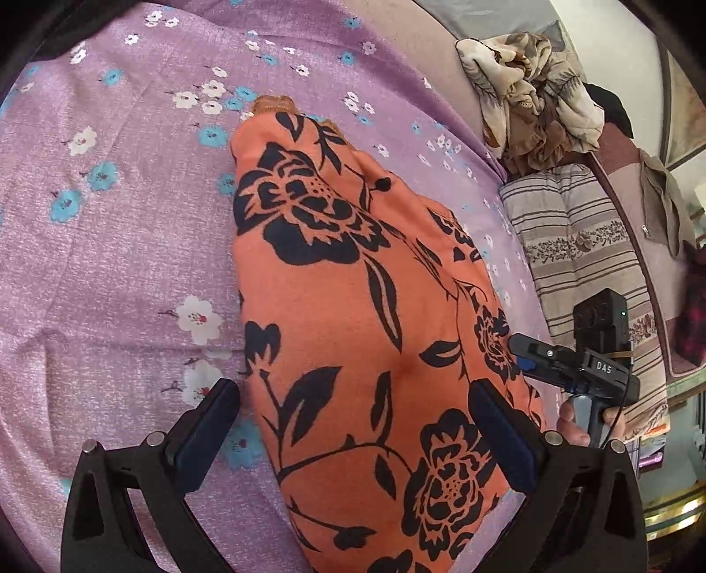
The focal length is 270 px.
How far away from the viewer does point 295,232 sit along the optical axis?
0.320 ft

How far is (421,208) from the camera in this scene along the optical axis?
7.47 inches

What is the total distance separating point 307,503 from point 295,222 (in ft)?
0.342

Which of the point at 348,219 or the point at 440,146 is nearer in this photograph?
the point at 348,219

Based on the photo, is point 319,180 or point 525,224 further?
point 525,224

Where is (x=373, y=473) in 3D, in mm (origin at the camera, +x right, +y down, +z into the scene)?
(8, 60, 82)

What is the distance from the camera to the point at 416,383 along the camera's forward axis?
0.357 feet

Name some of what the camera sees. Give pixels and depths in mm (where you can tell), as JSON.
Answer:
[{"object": "purple flowered bedsheet", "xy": [110, 264]}, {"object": "striped pillow", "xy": [587, 247]}, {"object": "orange floral garment", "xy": [353, 308], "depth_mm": 95}]

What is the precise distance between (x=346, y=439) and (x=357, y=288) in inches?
2.10

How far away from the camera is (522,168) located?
0.550 meters

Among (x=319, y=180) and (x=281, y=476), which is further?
(x=319, y=180)

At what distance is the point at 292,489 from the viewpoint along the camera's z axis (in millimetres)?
78

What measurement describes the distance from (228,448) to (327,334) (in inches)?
2.91

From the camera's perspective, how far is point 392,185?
17.1 cm

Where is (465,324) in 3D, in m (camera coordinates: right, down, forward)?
(0.070, 0.013, 0.156)

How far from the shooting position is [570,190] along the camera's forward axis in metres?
0.504

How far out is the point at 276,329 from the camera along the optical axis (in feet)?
0.290

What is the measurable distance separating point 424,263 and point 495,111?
0.542 meters
